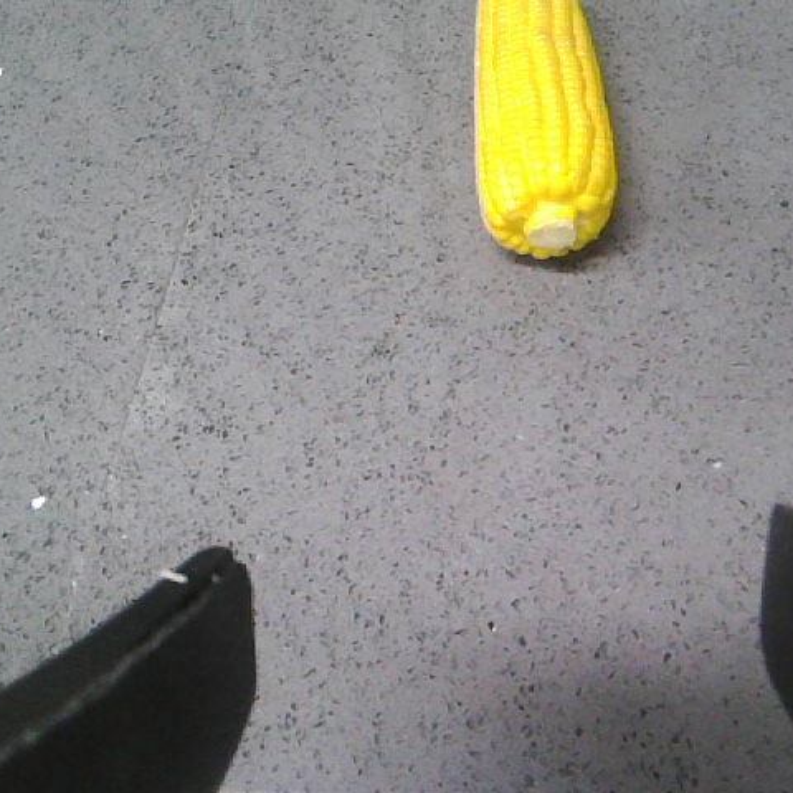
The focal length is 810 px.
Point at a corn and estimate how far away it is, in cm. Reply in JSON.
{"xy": [544, 121], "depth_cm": 28.8}
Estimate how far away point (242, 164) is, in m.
0.342
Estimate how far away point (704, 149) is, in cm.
34.1
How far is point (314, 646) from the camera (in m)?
0.239
